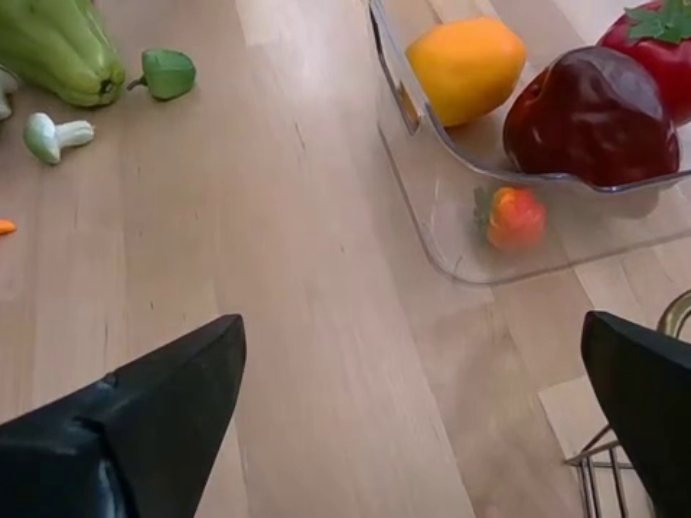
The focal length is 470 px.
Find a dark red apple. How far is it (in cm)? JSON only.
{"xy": [589, 127], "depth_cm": 21.3}
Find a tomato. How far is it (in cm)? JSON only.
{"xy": [672, 35], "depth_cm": 24.0}
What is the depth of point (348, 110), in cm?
31.2
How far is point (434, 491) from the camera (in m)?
0.205
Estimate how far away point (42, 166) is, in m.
0.292
